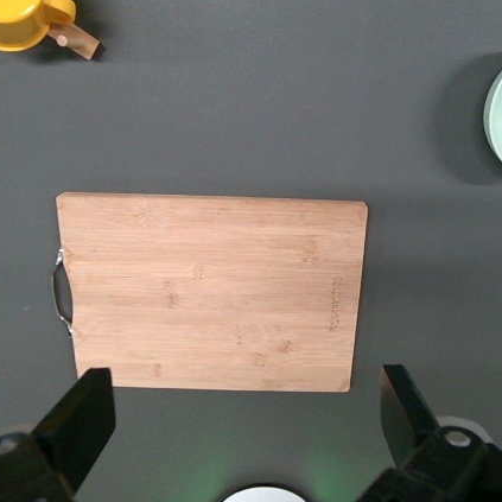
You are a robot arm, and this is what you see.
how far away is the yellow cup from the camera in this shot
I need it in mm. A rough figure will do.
344
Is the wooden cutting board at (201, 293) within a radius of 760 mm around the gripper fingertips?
yes
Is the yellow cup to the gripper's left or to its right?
left
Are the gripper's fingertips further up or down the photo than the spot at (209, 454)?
up
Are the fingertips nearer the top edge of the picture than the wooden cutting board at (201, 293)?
no
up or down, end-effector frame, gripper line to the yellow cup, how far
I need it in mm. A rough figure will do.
up 211
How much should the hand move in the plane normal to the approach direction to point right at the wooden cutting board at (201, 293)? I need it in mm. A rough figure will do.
left 76; down 49
